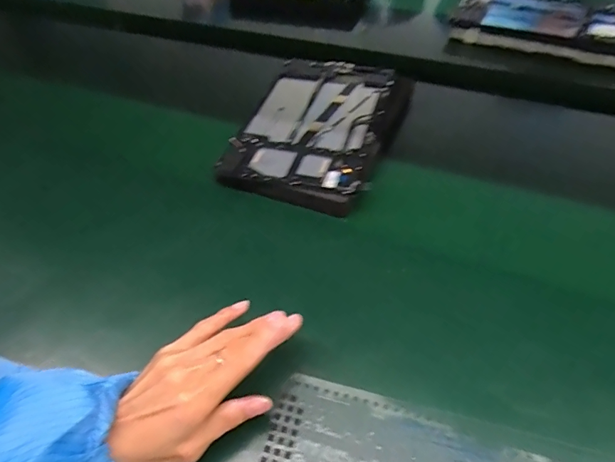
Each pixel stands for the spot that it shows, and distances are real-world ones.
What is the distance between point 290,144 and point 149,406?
0.299 metres

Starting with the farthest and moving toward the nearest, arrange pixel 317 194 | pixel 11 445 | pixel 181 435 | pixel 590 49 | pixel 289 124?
pixel 590 49
pixel 289 124
pixel 317 194
pixel 181 435
pixel 11 445

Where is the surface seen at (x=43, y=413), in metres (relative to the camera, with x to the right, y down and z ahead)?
(-0.139, 0.096, 0.221)

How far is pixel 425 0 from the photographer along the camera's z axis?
994 mm

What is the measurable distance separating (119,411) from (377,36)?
1.012 metres

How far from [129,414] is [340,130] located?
1.140ft

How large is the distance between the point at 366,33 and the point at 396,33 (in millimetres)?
79

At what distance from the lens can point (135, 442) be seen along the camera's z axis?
24.2 cm

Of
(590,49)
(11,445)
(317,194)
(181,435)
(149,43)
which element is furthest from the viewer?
(149,43)

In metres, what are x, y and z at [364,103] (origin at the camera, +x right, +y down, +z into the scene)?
(0.069, -0.152, 0.501)

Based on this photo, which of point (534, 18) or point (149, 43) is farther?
point (149, 43)

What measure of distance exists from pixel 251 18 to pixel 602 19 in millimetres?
623

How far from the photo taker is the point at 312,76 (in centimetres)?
55.4

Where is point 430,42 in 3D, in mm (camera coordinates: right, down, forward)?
(309, -470, 1046)

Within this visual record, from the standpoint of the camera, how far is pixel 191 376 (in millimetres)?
253

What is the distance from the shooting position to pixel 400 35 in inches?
40.81

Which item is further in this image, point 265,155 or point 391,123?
point 391,123

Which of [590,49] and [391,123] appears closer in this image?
[391,123]

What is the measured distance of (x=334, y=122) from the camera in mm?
485

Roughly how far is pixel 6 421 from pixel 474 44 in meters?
0.708

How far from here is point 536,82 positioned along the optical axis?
0.653m

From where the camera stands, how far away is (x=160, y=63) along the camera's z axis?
76.6cm

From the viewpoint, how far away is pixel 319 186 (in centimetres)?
41.6
